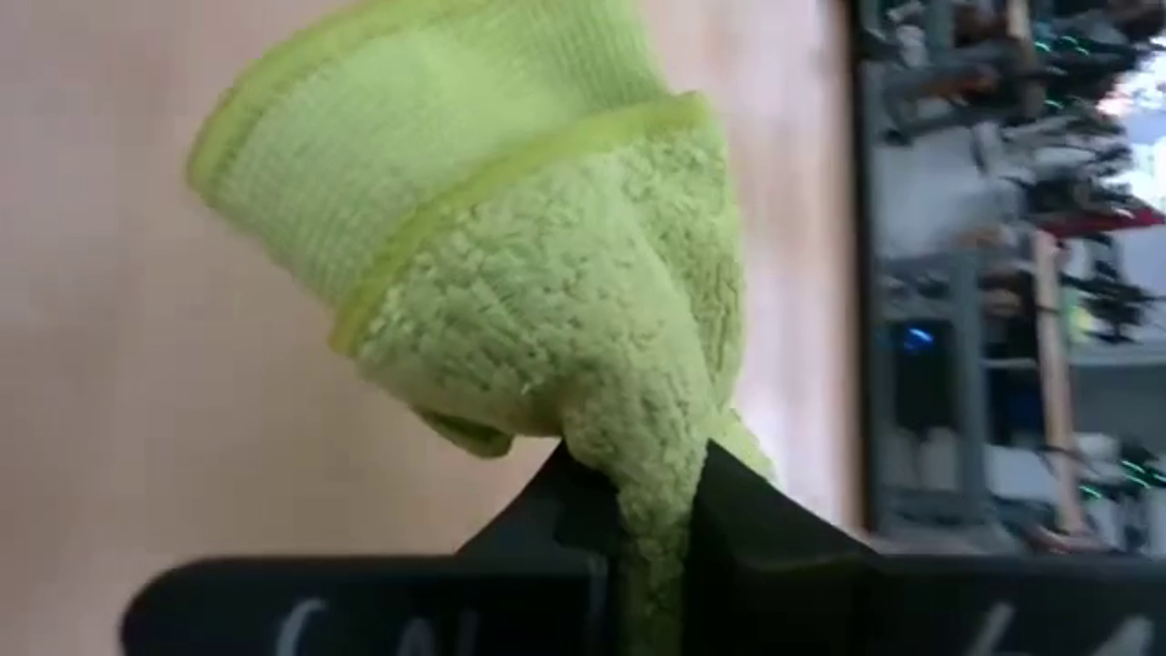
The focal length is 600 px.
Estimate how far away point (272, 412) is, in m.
0.147
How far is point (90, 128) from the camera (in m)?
0.125
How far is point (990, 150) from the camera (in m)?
3.125
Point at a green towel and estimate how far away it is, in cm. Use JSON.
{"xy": [456, 153], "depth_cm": 7.2}
